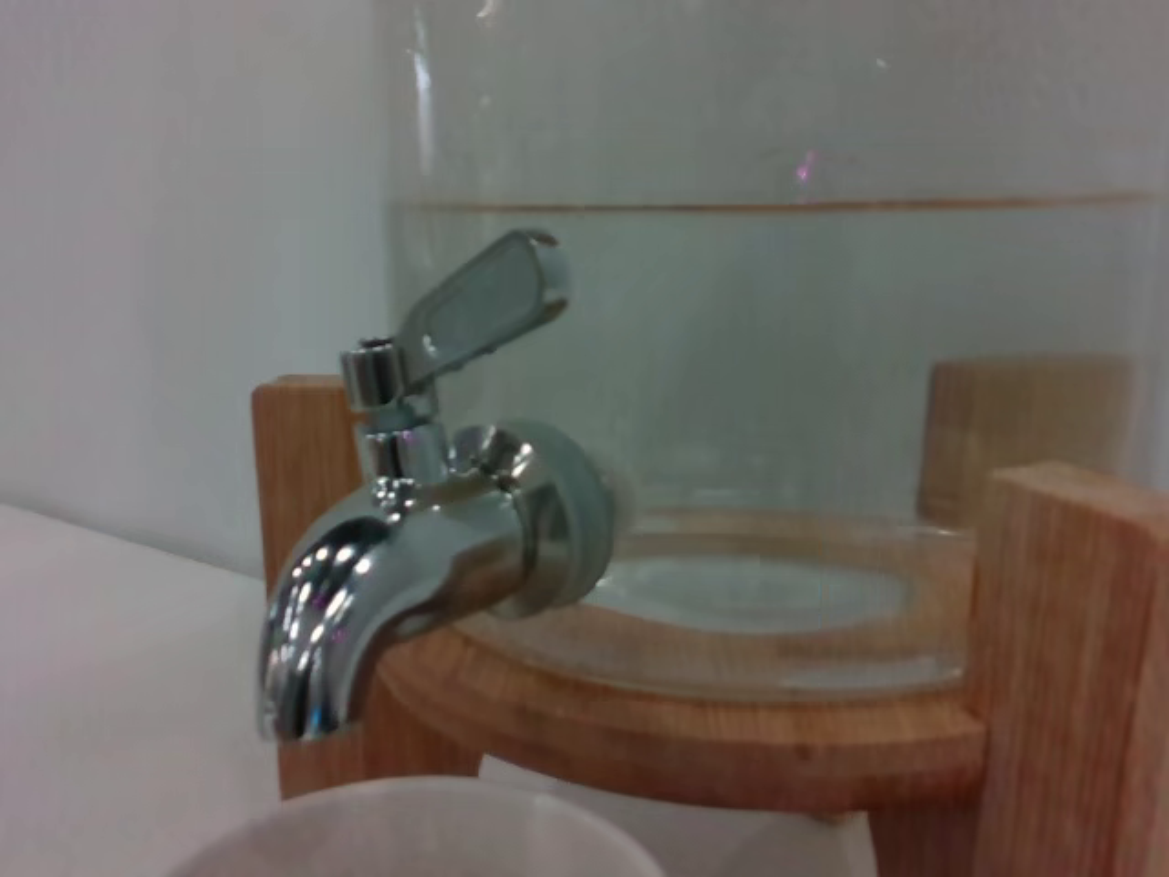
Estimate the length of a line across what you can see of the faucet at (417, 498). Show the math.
Actual size ≈ 4.5 cm
Edges: (340, 358), (478, 609)
Size in pixels = √((478 - 340)² + (609 - 358)²) = 286 px
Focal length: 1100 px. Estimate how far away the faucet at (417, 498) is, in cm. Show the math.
Distance = focal length × actual size / size in pixels = 1100 × 4.5 / 286 = 17.3 cm
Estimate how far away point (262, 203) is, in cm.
49.5
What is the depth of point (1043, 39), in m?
0.255
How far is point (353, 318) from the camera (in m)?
0.481
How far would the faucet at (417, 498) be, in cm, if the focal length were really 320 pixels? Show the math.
Distance = focal length × actual size / size in pixels = 320 × 4.5 / 286 = 5.0 cm
